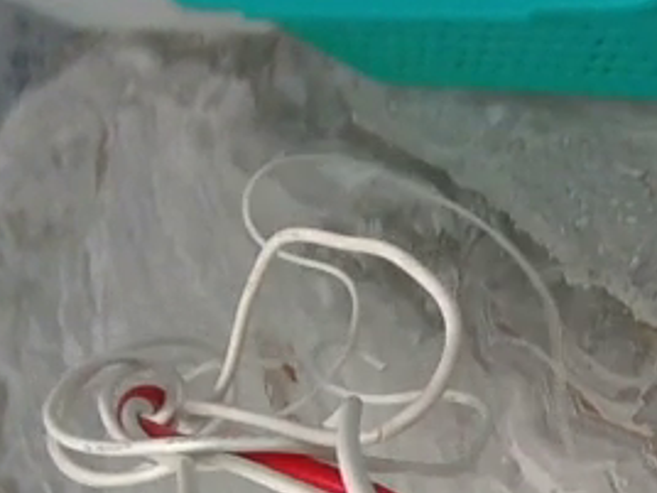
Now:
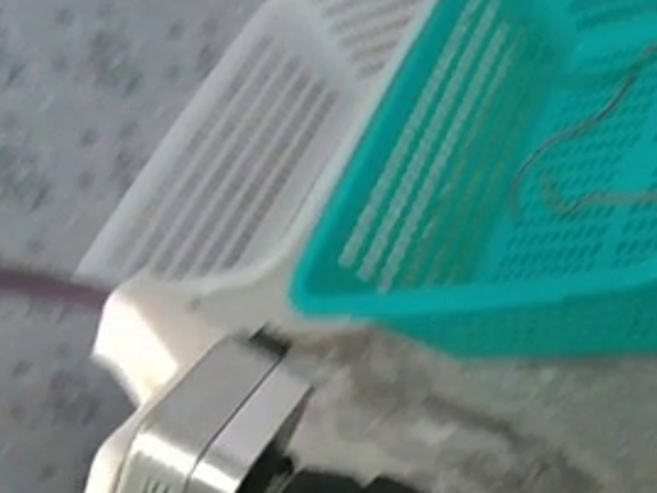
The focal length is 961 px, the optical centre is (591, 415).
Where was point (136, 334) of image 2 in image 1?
moved
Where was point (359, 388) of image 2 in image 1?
[260, 109]
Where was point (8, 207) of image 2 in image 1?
out of view
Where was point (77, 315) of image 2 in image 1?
out of view
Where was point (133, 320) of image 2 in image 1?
moved
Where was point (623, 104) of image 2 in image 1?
out of view
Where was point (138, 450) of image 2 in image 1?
moved
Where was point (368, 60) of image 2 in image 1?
out of view
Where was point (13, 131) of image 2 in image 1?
out of view
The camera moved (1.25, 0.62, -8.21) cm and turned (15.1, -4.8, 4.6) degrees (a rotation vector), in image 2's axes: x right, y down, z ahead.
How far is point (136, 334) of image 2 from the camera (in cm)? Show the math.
Same point in image 1: it moved, so can't triangulate
Estimated depth: about 20.7 cm
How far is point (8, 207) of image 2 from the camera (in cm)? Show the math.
Same point in image 1: out of view, so can't triangulate
Estimated depth: about 70.3 cm
